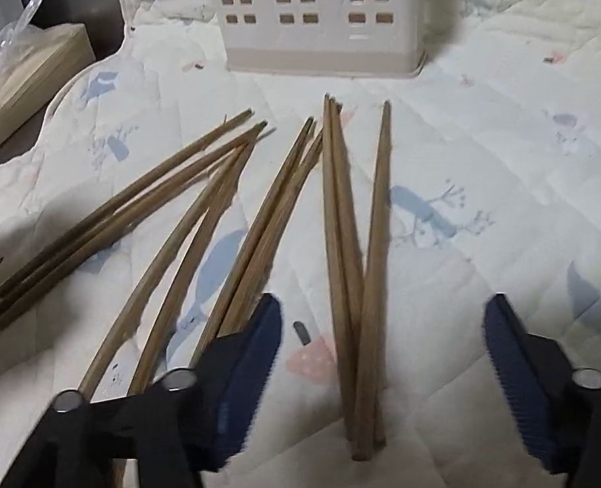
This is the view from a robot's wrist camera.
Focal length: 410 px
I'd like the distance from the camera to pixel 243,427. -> Approx. 0.085 m
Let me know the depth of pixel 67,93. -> Approx. 0.394 m
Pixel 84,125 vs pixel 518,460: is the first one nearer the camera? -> No
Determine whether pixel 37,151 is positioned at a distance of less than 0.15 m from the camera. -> No
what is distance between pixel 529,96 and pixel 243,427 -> Approx. 0.306 m
